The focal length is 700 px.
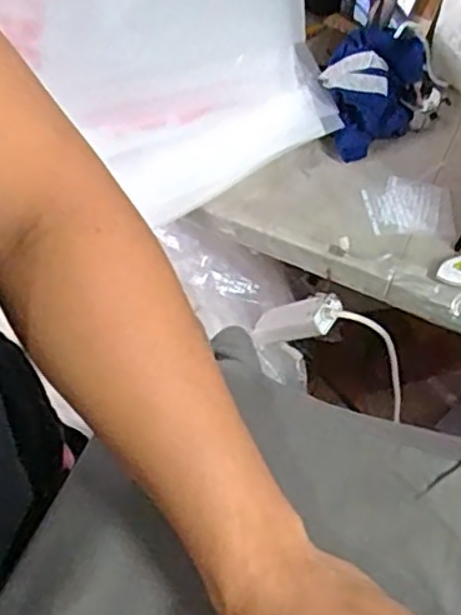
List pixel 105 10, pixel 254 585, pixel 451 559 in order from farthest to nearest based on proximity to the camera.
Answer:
pixel 105 10, pixel 451 559, pixel 254 585

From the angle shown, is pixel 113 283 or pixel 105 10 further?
pixel 105 10

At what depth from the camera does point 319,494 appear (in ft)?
1.378

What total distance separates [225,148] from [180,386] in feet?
1.335

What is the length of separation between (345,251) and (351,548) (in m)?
0.324

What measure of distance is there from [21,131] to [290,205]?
41.4cm

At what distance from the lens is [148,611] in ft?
1.287

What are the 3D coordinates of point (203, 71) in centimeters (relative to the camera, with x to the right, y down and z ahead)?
(-2.7, -24.4, 70.8)

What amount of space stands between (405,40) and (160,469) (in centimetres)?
53.9

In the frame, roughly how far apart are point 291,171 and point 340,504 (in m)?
0.394

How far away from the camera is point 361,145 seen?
700 millimetres

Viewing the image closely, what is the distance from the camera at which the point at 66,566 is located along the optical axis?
415mm

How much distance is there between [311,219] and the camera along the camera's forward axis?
68.7 centimetres

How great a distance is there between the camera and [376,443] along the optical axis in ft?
1.409

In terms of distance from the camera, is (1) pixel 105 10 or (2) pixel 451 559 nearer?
(2) pixel 451 559

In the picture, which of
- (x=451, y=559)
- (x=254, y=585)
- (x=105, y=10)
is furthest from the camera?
(x=105, y=10)

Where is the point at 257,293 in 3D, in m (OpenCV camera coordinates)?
(0.035, -0.019, 0.846)

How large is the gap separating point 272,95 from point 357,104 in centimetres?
9.4

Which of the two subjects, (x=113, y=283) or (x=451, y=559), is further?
(x=451, y=559)

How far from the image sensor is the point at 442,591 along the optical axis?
39.0cm

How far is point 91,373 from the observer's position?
1.194ft

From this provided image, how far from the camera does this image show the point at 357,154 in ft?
2.318

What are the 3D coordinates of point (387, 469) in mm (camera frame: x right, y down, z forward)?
(96, 96, 420)
